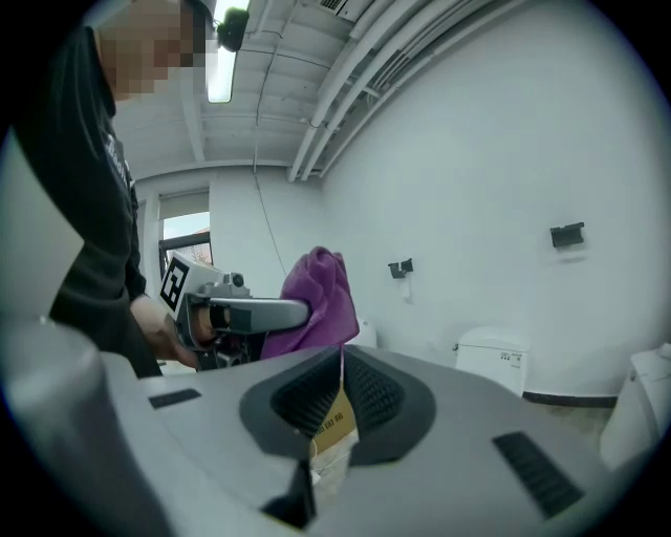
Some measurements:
Input: From where this photo was taken, how far away is the cloth at (316, 301), in m? Tell me briefly.
Output: It's about 0.14 m away.
Input: Compute the depth of the point at (416, 273) in camera coordinates. Measure in m. Tell me briefly.
Output: Approximately 1.20 m.
Input: Depth estimate for the point at (275, 278), please. Measure in m. Tell me briefly.
Output: It's roughly 1.78 m from the lens.
Input: Which is farther out, the point at (286, 266) or the point at (309, 275)? Tell me briefly.
Output: The more distant is the point at (286, 266).
Input: depth of the point at (257, 175)
Measure in m. Tell me briefly.
Output: It's about 1.86 m away.
Input: Not the pixel distance, the real one: how far is the point at (279, 255) from the cloth at (316, 301), in m? Tell me briefly.
Output: Somewhere around 1.86 m.
Input: Is the point at (311, 178) less than 3 m away from where the picture was taken?
Output: yep
